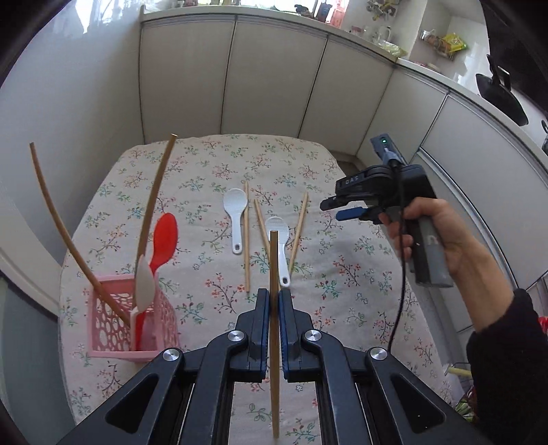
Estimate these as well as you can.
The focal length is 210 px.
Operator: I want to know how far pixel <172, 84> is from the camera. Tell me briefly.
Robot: It's 64.7 centimeters away.
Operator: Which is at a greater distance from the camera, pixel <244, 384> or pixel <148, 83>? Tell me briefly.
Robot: That would be pixel <148, 83>.
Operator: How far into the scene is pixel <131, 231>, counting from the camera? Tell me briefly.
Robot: The depth is 29.7 centimeters.
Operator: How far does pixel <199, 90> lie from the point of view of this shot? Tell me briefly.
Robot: Maybe 71.2 centimeters.
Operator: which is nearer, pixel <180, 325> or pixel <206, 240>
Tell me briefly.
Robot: Going with pixel <180, 325>.
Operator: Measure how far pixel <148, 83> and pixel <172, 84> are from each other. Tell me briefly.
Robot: Just about 11.8 centimeters.
